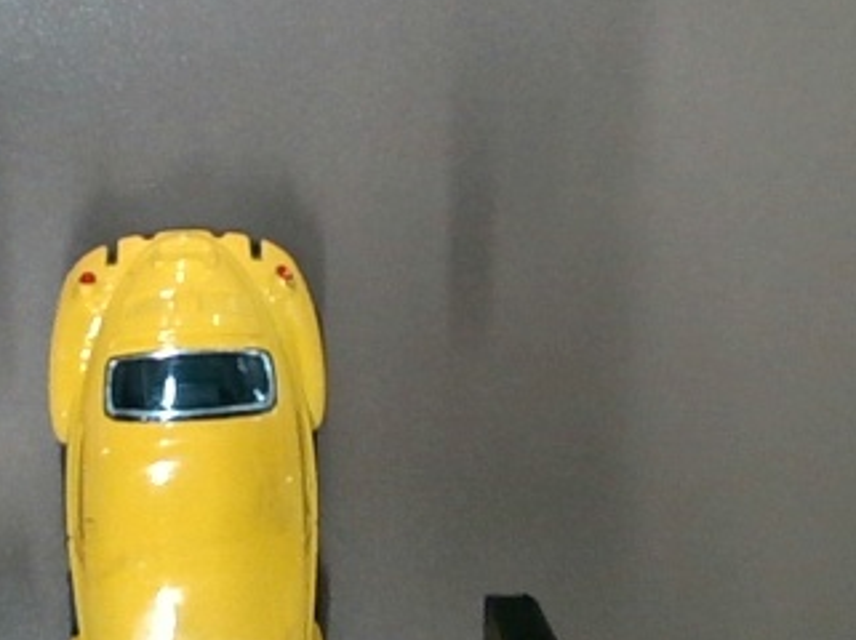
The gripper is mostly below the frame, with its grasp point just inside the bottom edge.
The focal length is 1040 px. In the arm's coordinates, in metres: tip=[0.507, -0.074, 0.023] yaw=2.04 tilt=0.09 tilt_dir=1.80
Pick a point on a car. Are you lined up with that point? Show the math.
Car: at (190, 518)
Spot straight below the gripper: (212, 613)
Offset right in the picture ≈ -0.003 m
Offset up in the picture ≈ 0.016 m
Picture right, in the arm's axes = (cos(yaw), sin(yaw)) = (cos(2.04), sin(2.04)) = (-0.452, 0.892)
Picture up, in the arm's axes = (-sin(yaw), cos(yaw)) = (-0.892, -0.452)
Move = offset right × picture right + offset up × picture up = -0.003 × (-0.452, 0.892) + 0.016 × (-0.892, -0.452) = (-0.013, -0.010) m
New position = tip + move = (0.507, -0.074) + (-0.013, -0.010) = (0.494, -0.084) m
Distance to move = √((-0.013)² + (-0.010)²) = 0.016 m
Lined up (within 0.02 m)? 0.016 < 0.02, so yes
